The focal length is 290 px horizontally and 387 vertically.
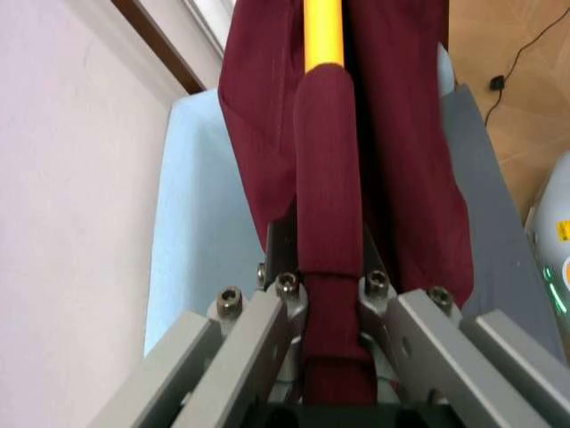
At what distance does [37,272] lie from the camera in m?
0.44

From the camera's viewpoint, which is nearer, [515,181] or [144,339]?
[144,339]

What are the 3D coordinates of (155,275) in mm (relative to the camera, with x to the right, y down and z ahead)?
(-264, 90, 593)

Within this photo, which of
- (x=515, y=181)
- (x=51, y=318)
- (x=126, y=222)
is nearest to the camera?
(x=51, y=318)

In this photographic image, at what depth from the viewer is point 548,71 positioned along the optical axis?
1042 millimetres

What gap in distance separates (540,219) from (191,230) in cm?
90.3

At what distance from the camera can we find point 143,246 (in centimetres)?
63.4

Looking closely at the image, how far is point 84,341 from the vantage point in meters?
0.48

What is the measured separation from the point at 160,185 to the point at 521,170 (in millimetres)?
1162

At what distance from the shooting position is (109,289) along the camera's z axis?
0.54m

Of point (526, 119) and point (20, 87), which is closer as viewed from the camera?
point (20, 87)

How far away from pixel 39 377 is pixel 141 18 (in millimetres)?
562

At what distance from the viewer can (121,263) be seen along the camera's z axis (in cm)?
57.5

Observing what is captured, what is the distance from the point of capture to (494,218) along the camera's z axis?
2.141 ft

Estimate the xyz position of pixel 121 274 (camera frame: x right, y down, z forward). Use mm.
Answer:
(-321, 85, 568)

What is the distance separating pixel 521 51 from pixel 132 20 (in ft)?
4.44

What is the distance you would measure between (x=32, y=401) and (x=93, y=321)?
111mm

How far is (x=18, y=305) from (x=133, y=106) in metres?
0.42

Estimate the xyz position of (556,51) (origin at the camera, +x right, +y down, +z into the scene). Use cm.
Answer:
(100.2, -45.8, 105.0)

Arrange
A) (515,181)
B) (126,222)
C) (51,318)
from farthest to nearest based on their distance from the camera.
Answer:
(515,181)
(126,222)
(51,318)

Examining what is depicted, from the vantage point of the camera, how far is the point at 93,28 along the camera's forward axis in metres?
0.65

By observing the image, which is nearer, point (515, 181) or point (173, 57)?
point (173, 57)

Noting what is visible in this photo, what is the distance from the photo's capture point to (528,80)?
106.2cm
